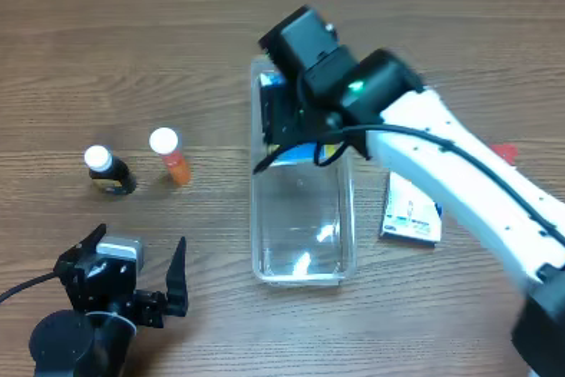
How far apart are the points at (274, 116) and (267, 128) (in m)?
0.029
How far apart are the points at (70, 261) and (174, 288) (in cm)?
11.5
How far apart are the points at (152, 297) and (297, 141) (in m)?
0.227
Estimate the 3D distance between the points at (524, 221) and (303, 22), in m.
0.262
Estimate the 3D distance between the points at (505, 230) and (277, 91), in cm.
32.5
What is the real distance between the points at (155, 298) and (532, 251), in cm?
40.3
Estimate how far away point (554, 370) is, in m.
0.481
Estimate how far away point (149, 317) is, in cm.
71.8
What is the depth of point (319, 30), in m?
0.594
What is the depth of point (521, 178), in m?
0.479
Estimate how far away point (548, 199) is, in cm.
46.7
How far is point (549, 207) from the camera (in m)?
0.462
